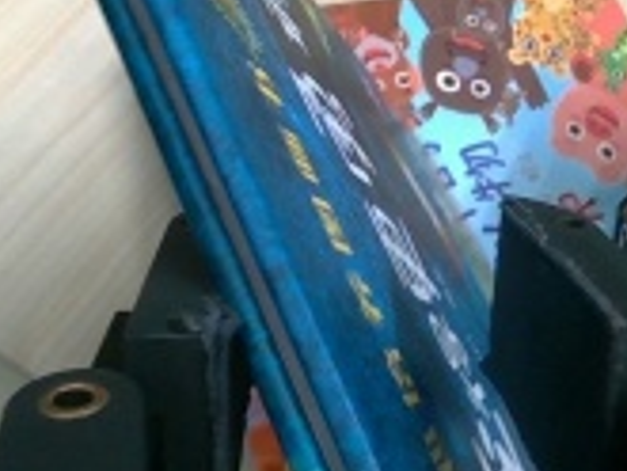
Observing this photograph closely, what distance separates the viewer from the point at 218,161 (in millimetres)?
82

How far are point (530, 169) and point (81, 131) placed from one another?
0.208 metres

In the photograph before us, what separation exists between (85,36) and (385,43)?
0.475 feet

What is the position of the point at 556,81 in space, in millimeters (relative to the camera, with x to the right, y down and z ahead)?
(121, -77, 409)

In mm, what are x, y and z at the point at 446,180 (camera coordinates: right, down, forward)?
(60, -25, 373)

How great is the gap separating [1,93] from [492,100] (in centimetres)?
22.9

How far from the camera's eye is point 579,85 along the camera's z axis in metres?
0.411

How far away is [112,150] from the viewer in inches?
14.75

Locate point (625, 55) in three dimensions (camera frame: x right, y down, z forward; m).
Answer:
(0.161, -0.094, 0.426)

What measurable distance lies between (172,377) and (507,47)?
371 millimetres

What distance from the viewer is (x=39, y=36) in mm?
388

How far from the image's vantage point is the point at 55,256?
35.1cm

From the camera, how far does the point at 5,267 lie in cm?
34.4

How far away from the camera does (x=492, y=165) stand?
381 mm

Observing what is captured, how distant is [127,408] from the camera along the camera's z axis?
6.9 centimetres

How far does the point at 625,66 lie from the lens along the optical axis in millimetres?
422
